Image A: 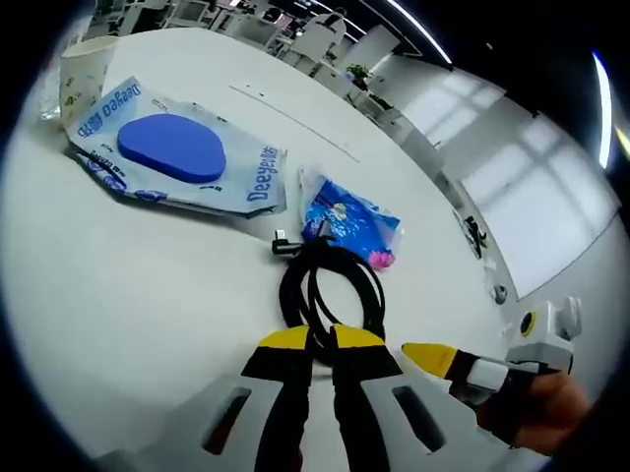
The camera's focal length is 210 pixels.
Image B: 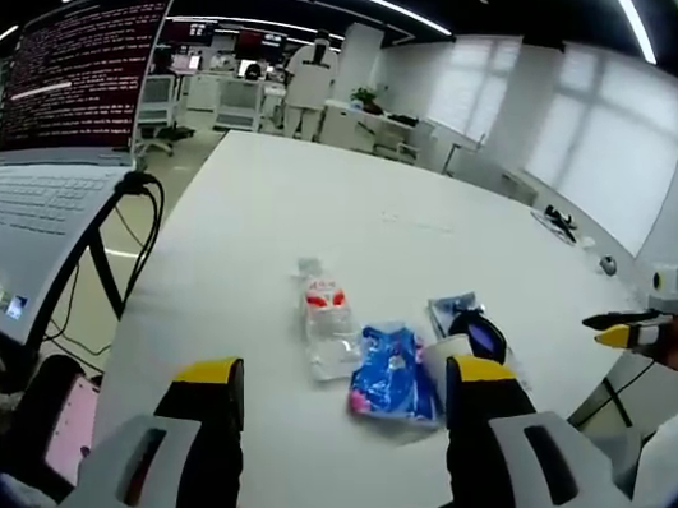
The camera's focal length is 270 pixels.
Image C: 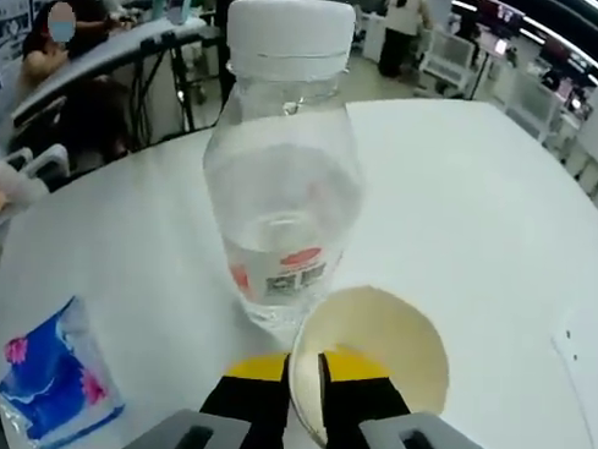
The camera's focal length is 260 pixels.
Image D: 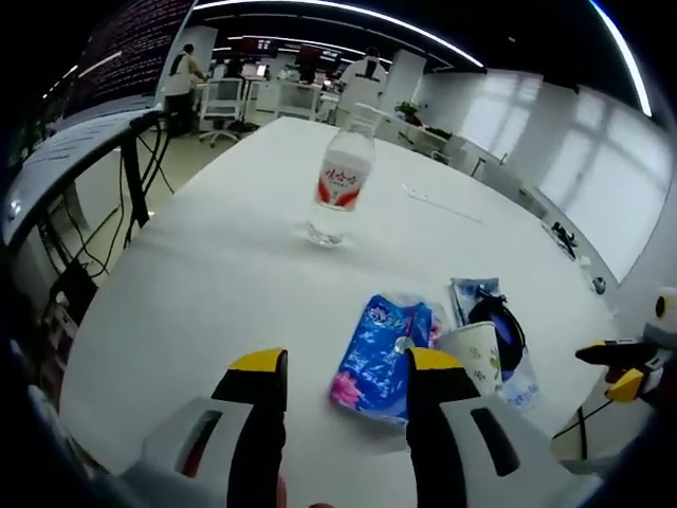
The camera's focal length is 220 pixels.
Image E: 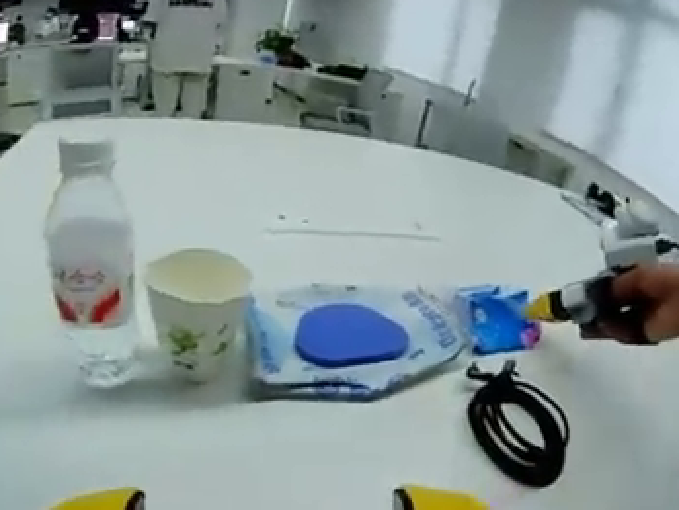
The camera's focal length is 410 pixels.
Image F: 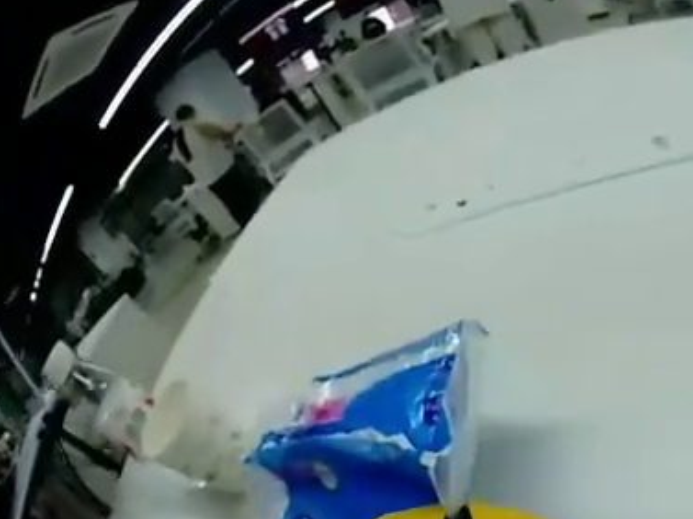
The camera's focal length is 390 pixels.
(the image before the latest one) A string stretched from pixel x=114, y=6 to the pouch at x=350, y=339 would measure 317 centimeters.
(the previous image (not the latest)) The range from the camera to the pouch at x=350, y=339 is 36 centimeters.
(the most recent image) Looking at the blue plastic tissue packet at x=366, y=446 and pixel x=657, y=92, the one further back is pixel x=657, y=92.
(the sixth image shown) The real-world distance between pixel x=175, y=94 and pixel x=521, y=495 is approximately 539 centimeters.
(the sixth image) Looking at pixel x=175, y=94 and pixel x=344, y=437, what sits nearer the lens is pixel x=344, y=437.
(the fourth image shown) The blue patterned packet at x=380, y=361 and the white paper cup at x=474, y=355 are 9 centimeters apart.
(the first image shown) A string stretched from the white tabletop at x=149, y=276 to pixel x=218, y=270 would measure 5 centimeters.
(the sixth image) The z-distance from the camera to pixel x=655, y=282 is 17 centimeters.
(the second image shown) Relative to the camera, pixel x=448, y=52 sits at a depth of 354 centimeters.
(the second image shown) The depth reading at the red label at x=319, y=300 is 31 centimeters.
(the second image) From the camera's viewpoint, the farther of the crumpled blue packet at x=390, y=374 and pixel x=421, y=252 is pixel x=421, y=252.
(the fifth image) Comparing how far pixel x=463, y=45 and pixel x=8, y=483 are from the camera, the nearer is pixel x=8, y=483.
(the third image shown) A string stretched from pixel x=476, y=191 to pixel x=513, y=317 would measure 18 centimeters.
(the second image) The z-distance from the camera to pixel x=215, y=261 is 38 centimeters.
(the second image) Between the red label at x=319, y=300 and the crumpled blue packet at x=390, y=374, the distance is 12 centimeters.
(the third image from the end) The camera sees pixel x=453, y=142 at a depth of 273 centimeters.
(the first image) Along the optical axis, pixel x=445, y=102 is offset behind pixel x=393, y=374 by 263 centimeters.
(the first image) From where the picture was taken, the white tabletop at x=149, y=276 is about 9 centimeters away.
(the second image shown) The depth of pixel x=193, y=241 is 40 centimeters.
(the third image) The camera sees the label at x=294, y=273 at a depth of 9 centimeters.
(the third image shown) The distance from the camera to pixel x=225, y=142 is 7 centimeters.
